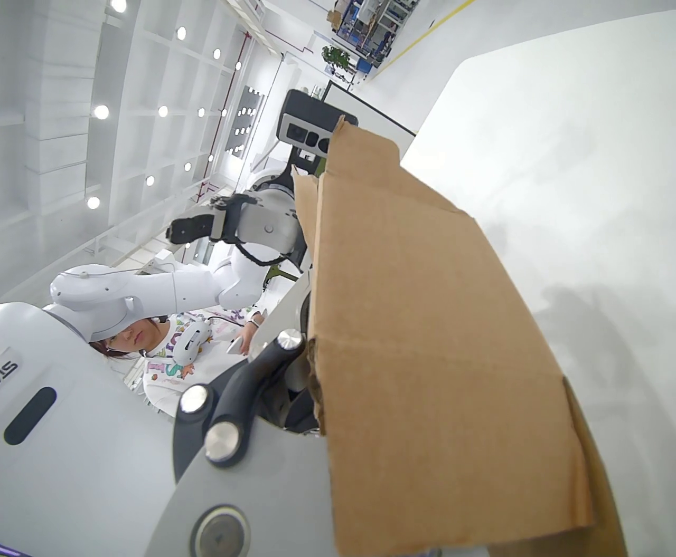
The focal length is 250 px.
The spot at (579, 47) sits 23.2 centimeters from the camera.
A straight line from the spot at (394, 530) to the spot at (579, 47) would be 41.8 centimeters long.
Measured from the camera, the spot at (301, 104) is 19.9 centimeters away.
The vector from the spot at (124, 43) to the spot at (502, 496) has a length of 542.7 centimeters.
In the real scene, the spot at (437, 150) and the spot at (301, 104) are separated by 33.0 centimeters, point to point.
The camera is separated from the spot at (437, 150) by 44.4 centimeters.
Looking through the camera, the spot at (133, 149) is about 423.3 centimeters away.
